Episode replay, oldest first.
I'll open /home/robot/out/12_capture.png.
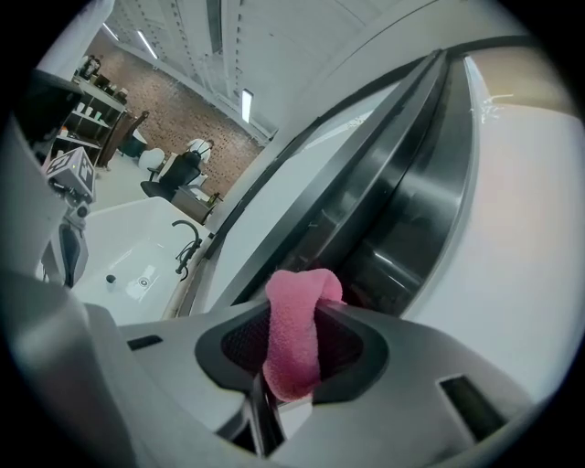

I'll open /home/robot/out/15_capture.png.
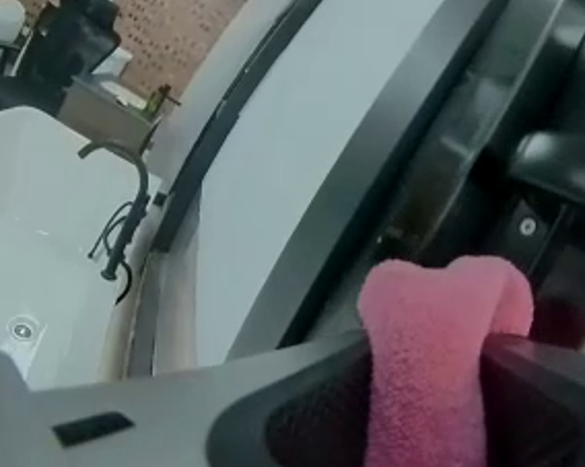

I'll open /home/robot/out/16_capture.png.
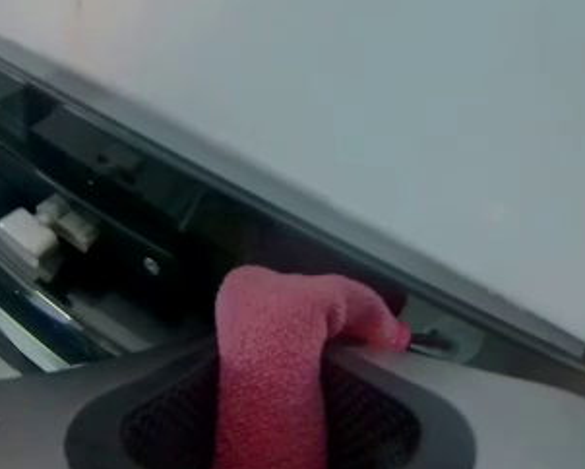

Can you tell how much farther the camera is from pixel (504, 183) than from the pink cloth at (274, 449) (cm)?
2.2
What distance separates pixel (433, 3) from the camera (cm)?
7.6
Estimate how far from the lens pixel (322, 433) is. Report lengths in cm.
9.2
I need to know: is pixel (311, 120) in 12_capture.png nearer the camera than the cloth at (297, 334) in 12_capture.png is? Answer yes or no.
No.
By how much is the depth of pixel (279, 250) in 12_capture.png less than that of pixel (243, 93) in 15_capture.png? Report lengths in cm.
156.8
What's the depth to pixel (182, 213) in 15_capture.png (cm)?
193.1
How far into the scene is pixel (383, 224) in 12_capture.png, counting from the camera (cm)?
12.9
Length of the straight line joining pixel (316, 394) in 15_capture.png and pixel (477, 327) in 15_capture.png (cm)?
5.3
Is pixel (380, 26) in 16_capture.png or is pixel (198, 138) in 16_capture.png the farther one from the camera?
pixel (198, 138) in 16_capture.png
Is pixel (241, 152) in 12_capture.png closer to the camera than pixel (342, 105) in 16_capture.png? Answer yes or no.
No.
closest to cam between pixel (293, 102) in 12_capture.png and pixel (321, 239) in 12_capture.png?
pixel (321, 239) in 12_capture.png
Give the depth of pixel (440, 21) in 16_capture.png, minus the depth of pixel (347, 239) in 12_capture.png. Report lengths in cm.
-5.3
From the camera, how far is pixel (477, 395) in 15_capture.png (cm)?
8.6
